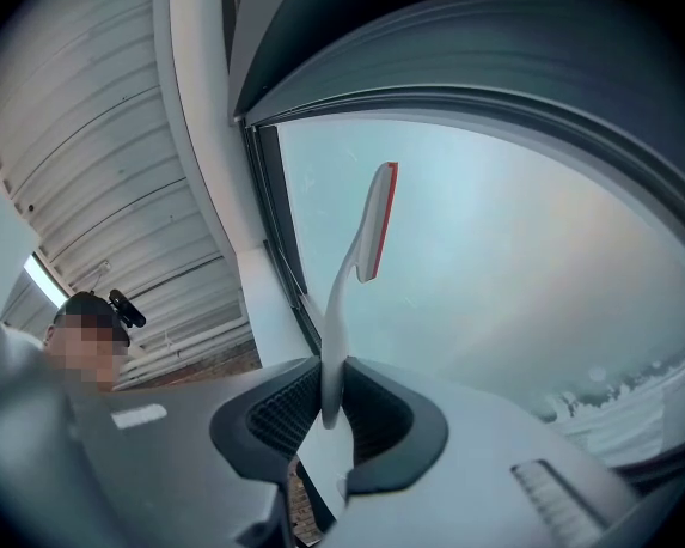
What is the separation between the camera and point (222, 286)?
1545 millimetres

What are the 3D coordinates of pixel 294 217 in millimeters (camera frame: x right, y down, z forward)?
(-156, -186, 563)

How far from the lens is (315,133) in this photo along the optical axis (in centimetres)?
25.1

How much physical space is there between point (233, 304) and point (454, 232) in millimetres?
2068

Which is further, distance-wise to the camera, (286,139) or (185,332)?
(185,332)

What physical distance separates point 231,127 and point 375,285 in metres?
1.101

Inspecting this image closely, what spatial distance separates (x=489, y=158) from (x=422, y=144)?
55 millimetres

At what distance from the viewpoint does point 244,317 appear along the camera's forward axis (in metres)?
1.543

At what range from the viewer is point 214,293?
153.3 centimetres

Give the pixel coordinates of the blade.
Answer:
(378,215)

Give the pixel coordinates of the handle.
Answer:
[336, 318]

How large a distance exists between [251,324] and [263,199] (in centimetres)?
65.4

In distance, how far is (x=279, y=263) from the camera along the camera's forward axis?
2.252ft

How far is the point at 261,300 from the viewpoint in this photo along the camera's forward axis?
3.117 feet

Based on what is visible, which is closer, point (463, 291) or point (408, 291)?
point (463, 291)

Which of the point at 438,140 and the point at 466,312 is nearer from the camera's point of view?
the point at 438,140

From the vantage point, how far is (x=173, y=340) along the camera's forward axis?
55.14 inches

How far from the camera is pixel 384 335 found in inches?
12.45

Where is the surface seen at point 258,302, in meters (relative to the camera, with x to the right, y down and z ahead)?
(-0.466, 0.159, 0.943)
